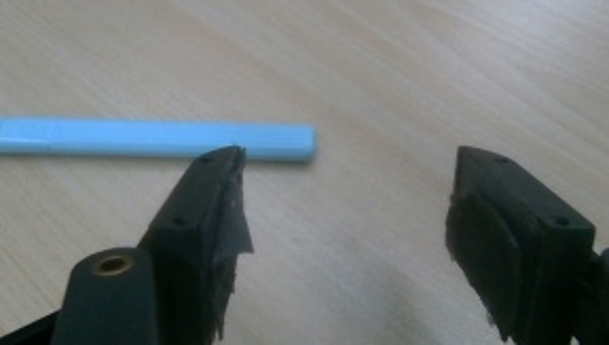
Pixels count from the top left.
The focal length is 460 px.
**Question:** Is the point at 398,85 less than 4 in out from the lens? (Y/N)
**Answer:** N

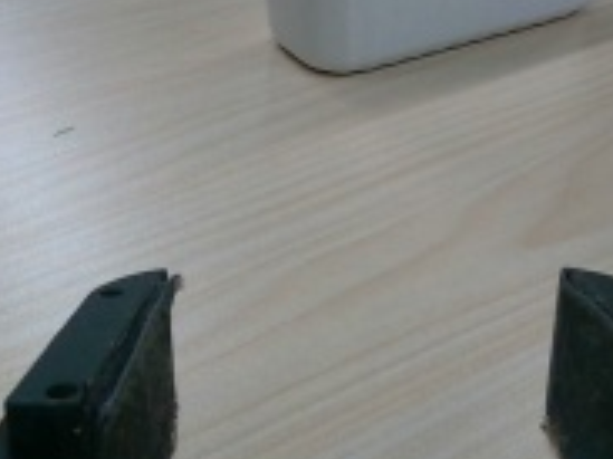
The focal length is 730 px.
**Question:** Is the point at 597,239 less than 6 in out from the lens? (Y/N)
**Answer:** N

